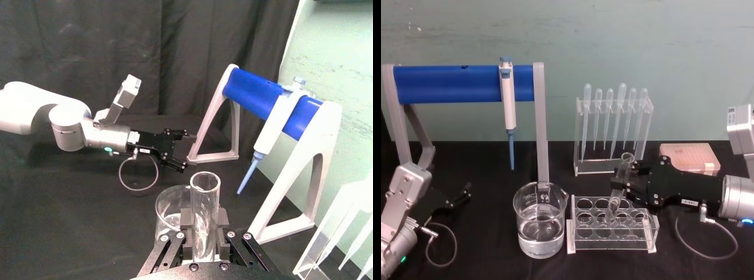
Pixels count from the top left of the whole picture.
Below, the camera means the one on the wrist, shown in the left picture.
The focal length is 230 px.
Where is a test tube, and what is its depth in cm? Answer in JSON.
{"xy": [204, 218], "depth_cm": 13.3}
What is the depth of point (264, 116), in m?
0.444
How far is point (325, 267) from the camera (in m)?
0.406
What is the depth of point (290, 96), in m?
0.369
